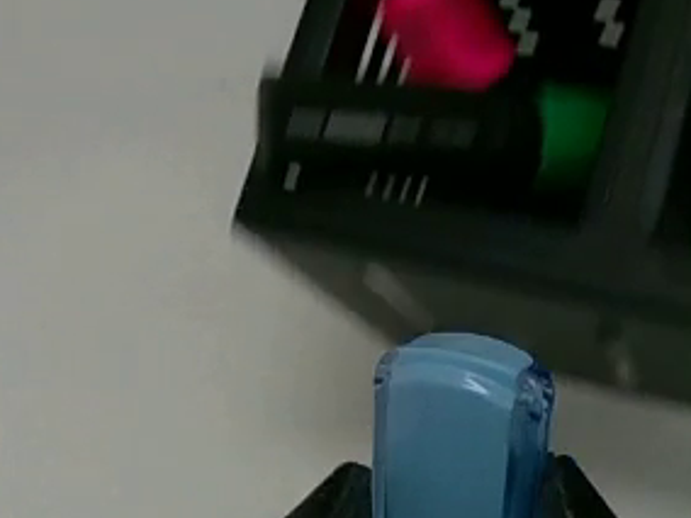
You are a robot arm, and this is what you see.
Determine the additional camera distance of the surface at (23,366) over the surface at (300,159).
Roughly 0.177 m farther from the camera.
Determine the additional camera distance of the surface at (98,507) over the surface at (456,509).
Roughly 0.245 m farther from the camera.
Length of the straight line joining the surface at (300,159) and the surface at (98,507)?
Approximately 0.205 m.
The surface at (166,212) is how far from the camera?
Looks like 0.413 m.
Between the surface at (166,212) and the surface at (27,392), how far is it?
Around 0.092 m.
